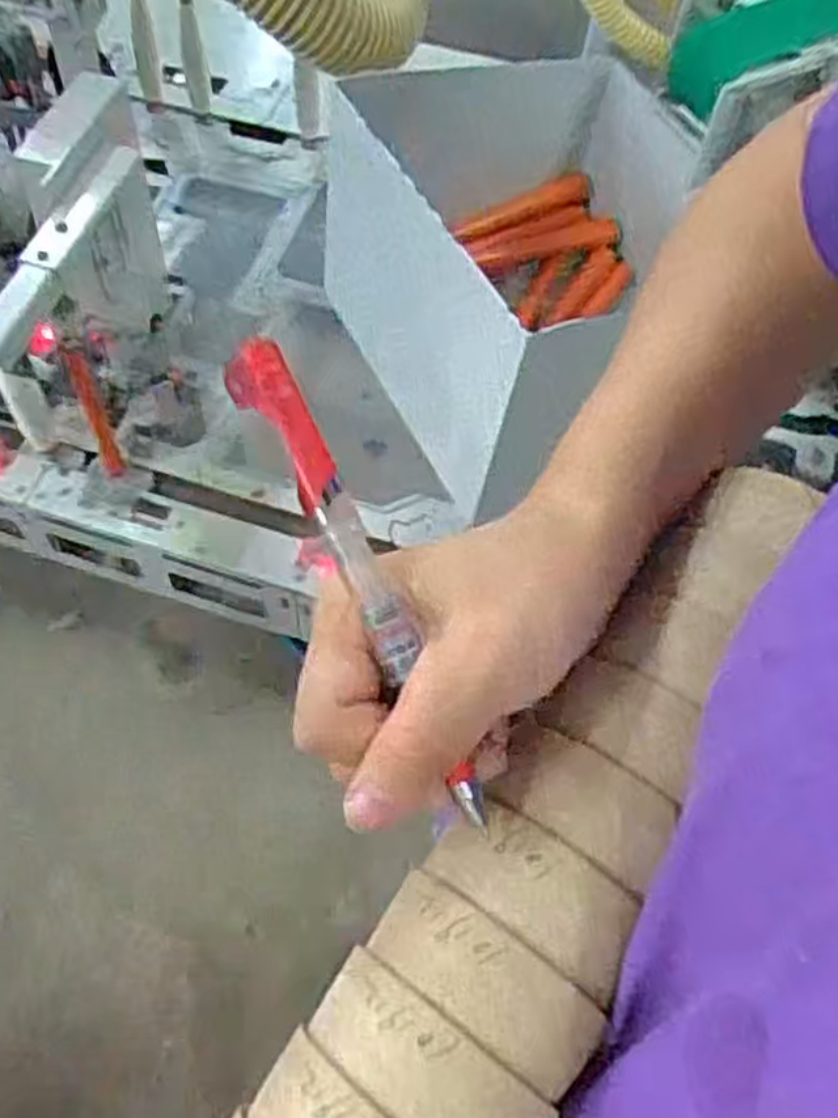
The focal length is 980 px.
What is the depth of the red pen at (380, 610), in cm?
26.7
